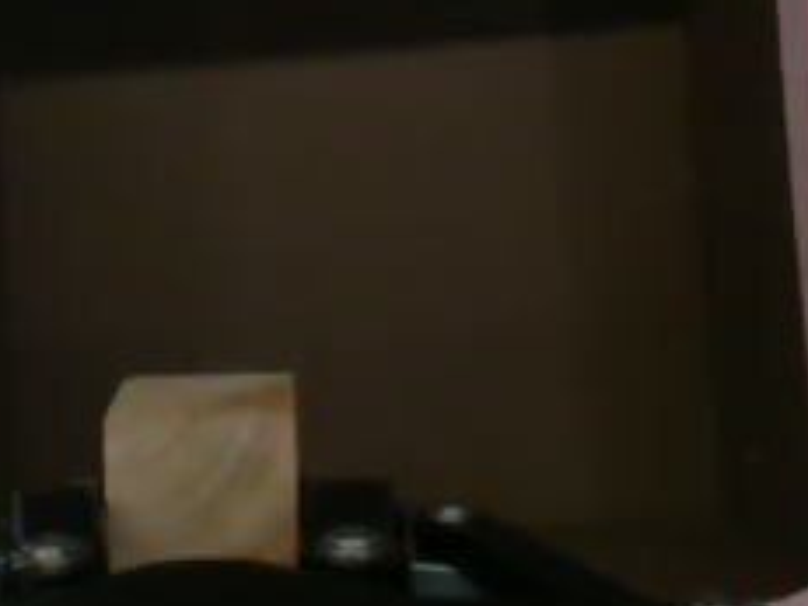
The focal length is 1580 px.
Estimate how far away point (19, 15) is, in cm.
31.5
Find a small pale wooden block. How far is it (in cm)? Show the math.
Position in the image: (201, 432)
Opposite edges: (106, 473), (294, 469)
Span in pixels = sqrt((294 - 106)**2 + (473 - 469)**2) = 188 px
Physical span ~ 1.7 cm
Distance = focal length * physical span / span in pixels = 1580 * 1.7 / 188 = 14.3 cm
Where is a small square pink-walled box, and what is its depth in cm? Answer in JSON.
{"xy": [379, 19], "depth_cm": 31.7}
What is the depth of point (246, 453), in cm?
14.5
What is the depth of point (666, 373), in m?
0.316
